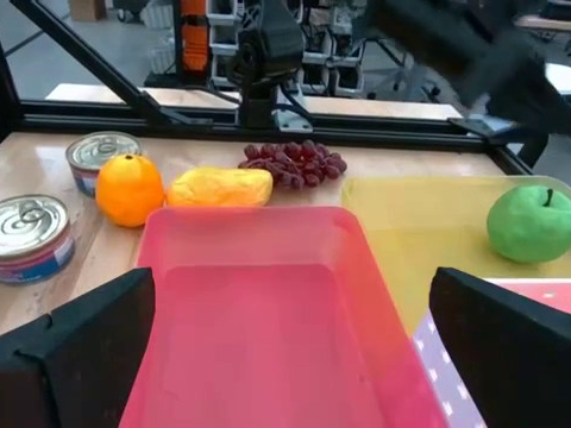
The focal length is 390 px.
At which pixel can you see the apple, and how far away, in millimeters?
(534,222), 398 millimeters

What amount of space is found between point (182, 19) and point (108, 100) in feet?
6.444

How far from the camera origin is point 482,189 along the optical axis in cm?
46.2

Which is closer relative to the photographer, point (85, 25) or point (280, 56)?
point (280, 56)

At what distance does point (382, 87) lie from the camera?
2989mm

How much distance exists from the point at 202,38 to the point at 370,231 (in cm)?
224.2

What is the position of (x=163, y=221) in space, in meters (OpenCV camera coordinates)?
(-0.111, 0.007, 0.342)

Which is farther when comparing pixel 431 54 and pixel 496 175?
pixel 496 175

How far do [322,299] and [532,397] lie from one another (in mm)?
300

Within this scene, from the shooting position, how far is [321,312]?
0.360 meters

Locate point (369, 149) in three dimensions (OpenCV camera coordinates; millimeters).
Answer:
(129, -101, 614)

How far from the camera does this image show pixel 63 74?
2526 millimetres

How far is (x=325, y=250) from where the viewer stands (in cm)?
39.6

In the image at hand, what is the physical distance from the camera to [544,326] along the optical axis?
0.238 feet

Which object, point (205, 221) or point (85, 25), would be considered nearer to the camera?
point (205, 221)

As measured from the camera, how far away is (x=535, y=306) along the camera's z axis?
0.270ft

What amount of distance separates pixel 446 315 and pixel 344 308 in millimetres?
273

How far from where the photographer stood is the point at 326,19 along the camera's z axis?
2048 mm
